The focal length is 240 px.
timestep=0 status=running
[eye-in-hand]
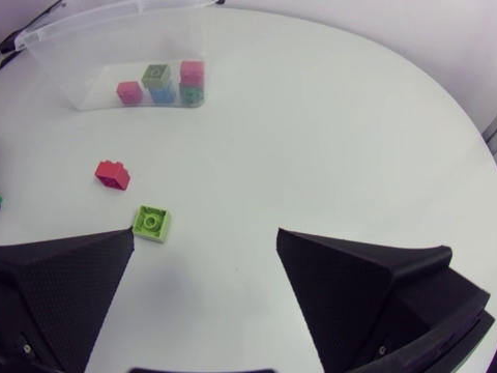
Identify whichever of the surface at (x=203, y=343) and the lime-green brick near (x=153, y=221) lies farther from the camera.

the lime-green brick near (x=153, y=221)

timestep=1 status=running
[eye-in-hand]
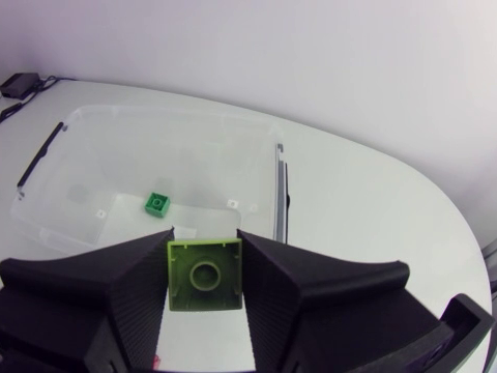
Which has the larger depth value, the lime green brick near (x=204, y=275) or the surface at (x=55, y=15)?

the surface at (x=55, y=15)

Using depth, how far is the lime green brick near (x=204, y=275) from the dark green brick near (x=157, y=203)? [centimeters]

30cm

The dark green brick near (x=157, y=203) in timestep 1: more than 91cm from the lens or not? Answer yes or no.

no

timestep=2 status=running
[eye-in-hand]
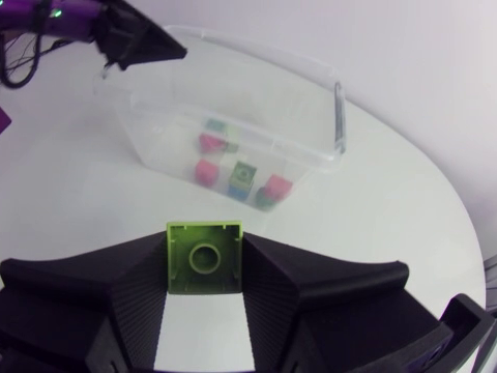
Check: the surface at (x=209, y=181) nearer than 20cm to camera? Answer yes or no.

no

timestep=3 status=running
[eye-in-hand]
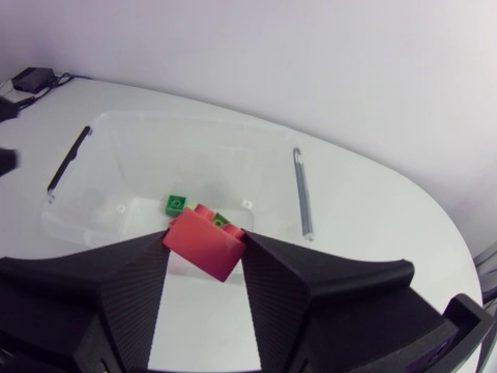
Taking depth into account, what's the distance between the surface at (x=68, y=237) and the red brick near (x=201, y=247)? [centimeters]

18cm

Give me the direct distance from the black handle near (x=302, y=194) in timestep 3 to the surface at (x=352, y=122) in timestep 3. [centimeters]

38cm

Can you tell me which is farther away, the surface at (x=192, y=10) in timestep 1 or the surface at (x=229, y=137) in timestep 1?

the surface at (x=192, y=10) in timestep 1

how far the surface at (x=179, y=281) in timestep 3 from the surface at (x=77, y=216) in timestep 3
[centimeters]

18cm

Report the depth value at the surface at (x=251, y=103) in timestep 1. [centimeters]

55cm

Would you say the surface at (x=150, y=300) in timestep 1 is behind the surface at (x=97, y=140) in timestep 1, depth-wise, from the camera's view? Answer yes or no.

no

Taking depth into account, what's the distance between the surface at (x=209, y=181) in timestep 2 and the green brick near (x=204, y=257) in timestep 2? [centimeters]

24cm

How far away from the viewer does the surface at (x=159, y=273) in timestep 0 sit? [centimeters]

22cm

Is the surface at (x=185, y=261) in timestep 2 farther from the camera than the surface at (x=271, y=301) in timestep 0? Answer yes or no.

no

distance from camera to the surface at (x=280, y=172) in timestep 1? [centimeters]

24cm

